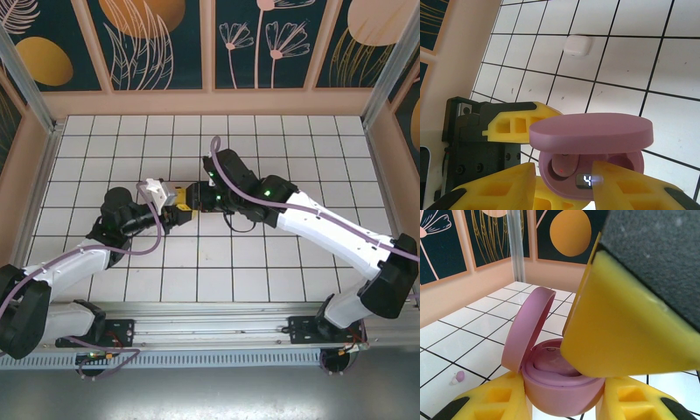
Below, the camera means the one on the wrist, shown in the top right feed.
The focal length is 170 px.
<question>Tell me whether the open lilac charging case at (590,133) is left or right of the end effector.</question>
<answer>Right.</answer>
